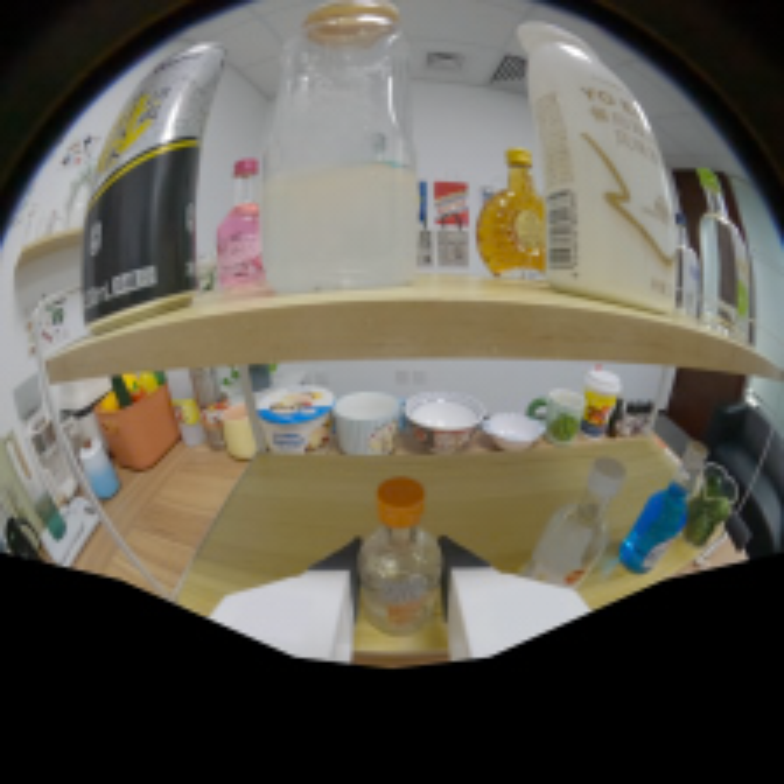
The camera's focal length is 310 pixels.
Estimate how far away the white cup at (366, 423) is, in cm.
53.1
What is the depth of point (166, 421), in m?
0.537
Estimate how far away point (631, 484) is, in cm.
21.9
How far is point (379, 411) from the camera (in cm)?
56.1
